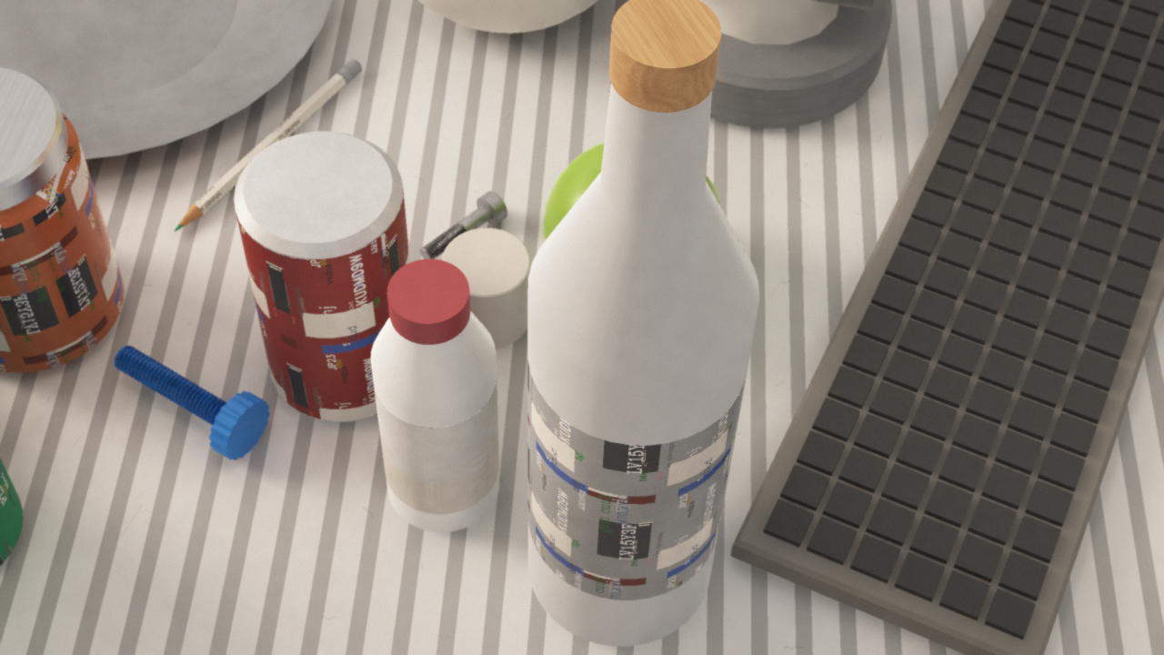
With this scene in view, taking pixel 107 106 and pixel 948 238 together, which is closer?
pixel 948 238

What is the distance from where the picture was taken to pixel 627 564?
0.624 metres

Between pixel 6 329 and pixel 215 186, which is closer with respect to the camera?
pixel 6 329

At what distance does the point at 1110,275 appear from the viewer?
78.2 centimetres

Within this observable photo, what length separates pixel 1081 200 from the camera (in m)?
0.805

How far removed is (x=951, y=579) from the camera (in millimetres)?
681

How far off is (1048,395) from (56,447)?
1.416 feet

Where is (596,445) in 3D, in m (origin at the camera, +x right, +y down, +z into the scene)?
(0.005, 0.039, 0.564)

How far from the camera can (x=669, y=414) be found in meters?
0.545

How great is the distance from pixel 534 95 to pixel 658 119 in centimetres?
40.1

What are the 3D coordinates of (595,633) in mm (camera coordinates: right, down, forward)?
(5, 122, 673)

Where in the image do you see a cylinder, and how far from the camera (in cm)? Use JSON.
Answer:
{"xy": [495, 280], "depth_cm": 73.7}

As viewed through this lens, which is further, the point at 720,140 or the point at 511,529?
the point at 720,140

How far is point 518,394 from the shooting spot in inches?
29.56

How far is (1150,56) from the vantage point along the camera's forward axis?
865mm

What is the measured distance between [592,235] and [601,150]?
237 mm

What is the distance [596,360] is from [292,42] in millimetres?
392

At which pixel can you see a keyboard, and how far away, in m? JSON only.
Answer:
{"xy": [987, 341], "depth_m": 0.757}

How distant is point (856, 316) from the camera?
764mm
